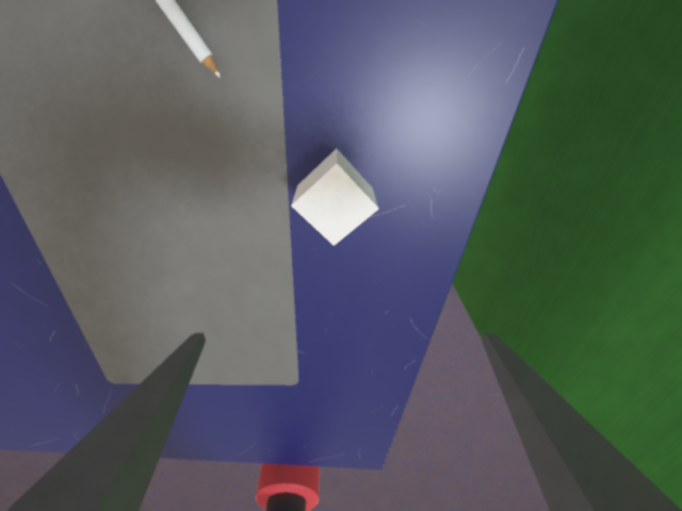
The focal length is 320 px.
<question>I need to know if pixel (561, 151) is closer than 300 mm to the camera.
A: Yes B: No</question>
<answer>B</answer>
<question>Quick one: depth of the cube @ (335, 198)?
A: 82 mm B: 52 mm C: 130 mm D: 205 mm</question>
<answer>D</answer>
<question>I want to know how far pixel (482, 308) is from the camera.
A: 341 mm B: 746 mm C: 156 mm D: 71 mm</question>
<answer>B</answer>
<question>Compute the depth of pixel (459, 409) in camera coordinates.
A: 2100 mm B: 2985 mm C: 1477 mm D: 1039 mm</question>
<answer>C</answer>
